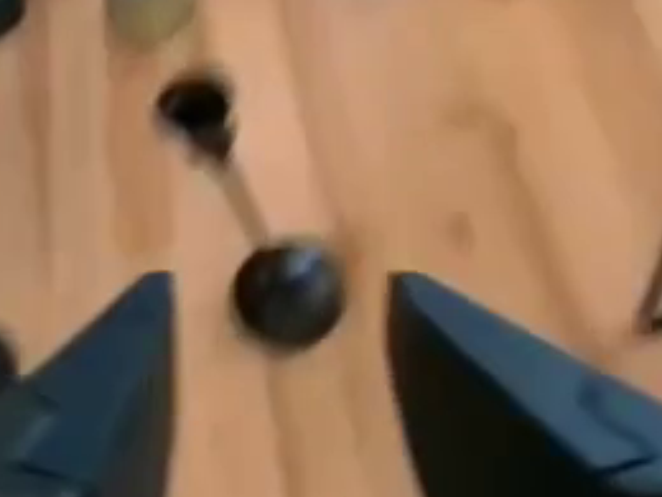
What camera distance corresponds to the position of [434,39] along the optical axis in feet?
1.850

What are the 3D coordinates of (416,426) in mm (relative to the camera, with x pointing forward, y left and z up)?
(99, -9, -20)

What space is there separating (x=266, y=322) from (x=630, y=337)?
0.195m

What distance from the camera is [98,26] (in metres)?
0.618

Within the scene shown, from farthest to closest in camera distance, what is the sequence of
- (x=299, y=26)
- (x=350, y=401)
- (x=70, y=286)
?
1. (x=299, y=26)
2. (x=70, y=286)
3. (x=350, y=401)

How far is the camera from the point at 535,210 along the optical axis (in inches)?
19.74

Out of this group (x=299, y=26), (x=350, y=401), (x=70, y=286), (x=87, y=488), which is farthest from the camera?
(x=299, y=26)

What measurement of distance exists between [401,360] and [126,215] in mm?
464

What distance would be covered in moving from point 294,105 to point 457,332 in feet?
1.583

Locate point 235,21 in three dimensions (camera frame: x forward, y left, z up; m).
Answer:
(0.598, 0.071, 0.168)

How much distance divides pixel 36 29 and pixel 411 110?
0.310 metres

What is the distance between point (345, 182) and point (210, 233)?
3.61 inches

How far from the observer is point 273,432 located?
1.535 feet

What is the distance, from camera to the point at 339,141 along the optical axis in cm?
54.1

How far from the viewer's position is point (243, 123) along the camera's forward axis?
0.558 meters

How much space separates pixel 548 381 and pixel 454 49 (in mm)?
504

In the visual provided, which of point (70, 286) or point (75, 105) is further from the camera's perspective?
point (75, 105)

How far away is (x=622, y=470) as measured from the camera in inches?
2.53

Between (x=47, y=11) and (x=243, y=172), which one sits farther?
(x=47, y=11)

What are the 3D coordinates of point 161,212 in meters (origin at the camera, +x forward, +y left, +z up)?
(0.538, 0.112, 0.024)

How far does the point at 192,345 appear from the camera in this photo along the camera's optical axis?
496 mm

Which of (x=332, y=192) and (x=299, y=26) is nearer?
(x=332, y=192)

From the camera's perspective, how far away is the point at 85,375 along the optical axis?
0.074m
